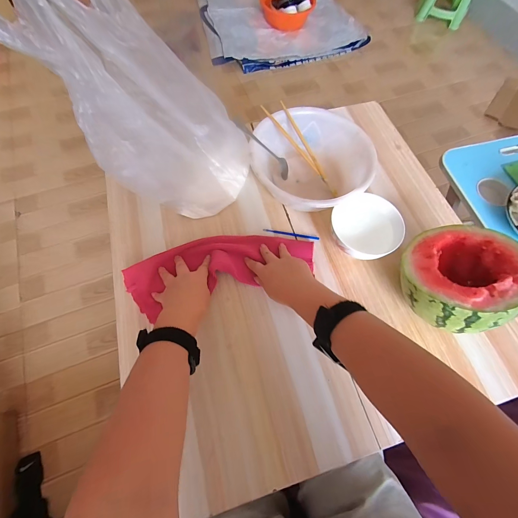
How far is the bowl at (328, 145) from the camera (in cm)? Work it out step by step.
Edge pixels: (251, 158), (377, 158)
Real size ≈ 26.1 cm
Apparent size = 377 - 251 = 126 px
Focal length ≈ 270 px
Distance from the camera = focal length × real size / apparent size = 270 × 26.1 / 126 = 55.9 cm
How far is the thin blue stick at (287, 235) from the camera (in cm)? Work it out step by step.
Edge pixels: (263, 230), (319, 239)
Real size ≈ 11.3 cm
Apparent size = √((319 - 263)² + (239 - 230)²) = 57 px
Distance from the camera = focal length × real size / apparent size = 270 × 11.3 / 57 = 53.5 cm
